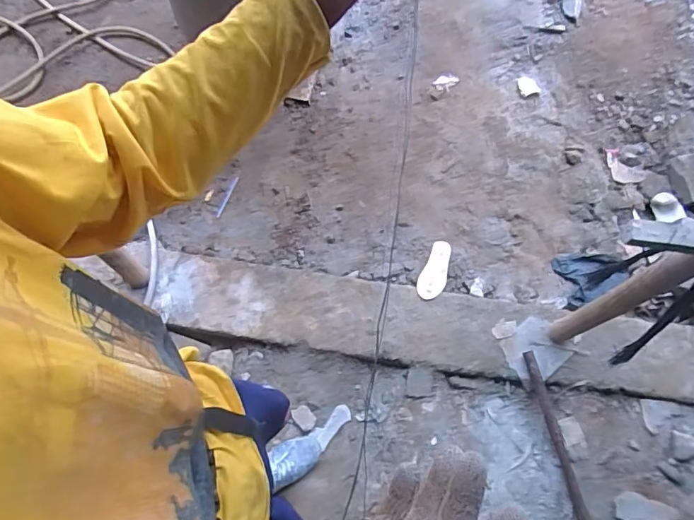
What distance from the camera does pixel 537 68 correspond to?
7.289 ft

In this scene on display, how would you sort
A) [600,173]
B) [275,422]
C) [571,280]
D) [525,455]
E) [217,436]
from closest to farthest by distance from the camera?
[217,436], [275,422], [525,455], [571,280], [600,173]

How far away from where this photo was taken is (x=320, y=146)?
2.007m

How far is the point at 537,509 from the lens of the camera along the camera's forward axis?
144.2cm

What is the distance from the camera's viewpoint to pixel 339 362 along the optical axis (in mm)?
1585

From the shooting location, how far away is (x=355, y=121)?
2.063 meters

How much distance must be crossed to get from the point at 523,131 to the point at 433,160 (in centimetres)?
42.8

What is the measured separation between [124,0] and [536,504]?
9.177 ft

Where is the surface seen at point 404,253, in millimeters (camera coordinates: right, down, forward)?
(213, -25, 1790)

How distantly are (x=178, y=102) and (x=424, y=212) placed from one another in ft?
5.113

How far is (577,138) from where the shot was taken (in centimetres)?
210.7

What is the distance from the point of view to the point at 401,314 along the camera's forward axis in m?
1.635

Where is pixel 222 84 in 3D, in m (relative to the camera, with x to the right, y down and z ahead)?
(-0.100, -0.141, 0.391)

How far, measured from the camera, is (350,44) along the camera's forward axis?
2.288 m

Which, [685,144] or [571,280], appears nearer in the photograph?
[571,280]

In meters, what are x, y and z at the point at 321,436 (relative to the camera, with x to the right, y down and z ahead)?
(-0.078, 0.549, 1.502)

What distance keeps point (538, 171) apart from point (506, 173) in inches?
5.37

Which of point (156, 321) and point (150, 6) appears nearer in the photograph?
point (156, 321)

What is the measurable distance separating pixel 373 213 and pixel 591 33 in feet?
4.904

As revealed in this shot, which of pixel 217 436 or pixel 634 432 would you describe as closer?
pixel 217 436

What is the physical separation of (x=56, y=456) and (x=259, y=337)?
135.6 cm

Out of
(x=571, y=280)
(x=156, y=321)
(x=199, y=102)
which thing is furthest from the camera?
(x=571, y=280)

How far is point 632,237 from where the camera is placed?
76.8 cm
